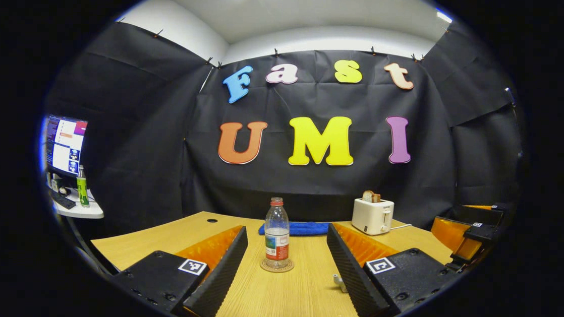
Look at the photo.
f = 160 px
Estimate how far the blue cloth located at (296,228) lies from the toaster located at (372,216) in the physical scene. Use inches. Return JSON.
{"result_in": 12}
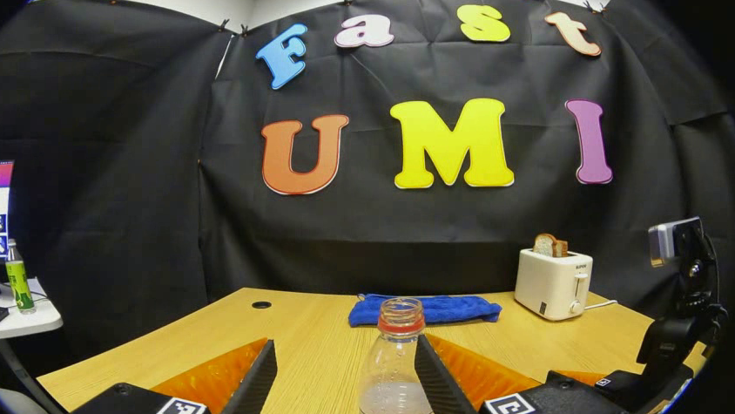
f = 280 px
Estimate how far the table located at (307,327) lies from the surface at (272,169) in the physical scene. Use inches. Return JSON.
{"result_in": 21}
